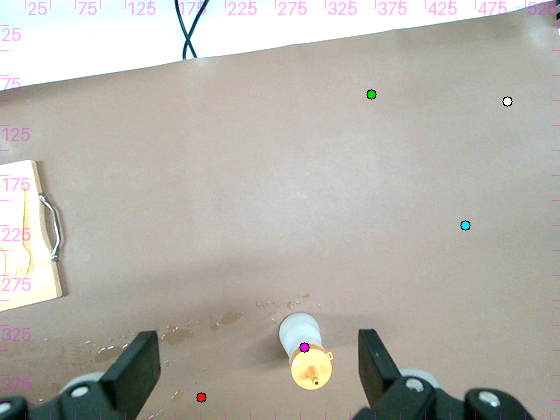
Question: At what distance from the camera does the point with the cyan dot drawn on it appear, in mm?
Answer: 622 millimeters.

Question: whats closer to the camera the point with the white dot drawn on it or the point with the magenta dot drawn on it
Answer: The point with the magenta dot drawn on it.

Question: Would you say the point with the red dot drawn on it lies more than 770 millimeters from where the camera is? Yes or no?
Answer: No.

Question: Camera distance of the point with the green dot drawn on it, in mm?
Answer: 626 millimeters.

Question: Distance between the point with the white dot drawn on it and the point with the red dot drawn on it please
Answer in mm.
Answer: 781 millimeters.

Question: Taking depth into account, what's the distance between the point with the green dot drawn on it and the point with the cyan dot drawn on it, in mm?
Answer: 298 millimeters.

